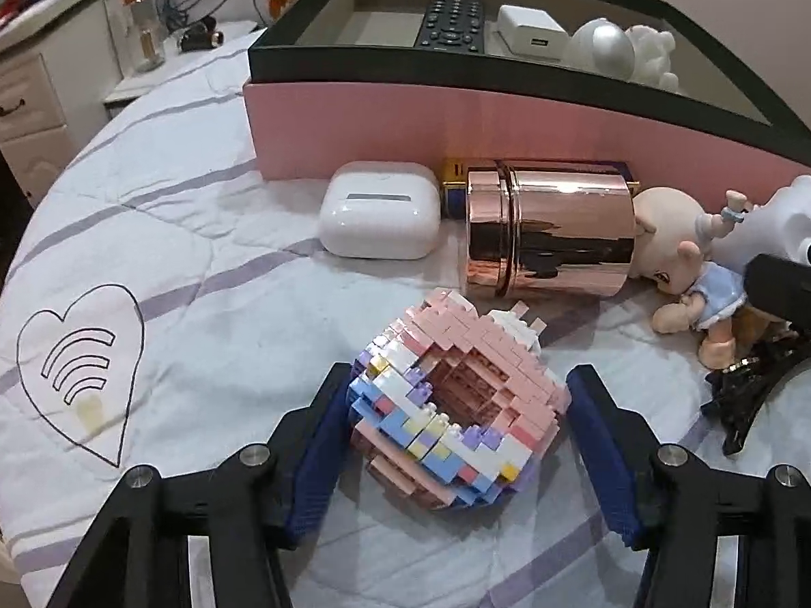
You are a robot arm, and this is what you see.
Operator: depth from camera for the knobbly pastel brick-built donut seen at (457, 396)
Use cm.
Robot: 11.1 cm.
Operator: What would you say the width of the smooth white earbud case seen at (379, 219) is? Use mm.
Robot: 41 mm.
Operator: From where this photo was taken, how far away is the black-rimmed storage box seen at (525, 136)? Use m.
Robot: 0.156 m.
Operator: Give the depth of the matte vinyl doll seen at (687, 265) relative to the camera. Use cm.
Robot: 13.5 cm.
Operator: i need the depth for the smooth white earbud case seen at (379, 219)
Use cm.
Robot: 13.5 cm.
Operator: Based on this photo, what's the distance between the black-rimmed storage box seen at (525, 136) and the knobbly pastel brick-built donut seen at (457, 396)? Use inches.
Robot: 4.0 in.
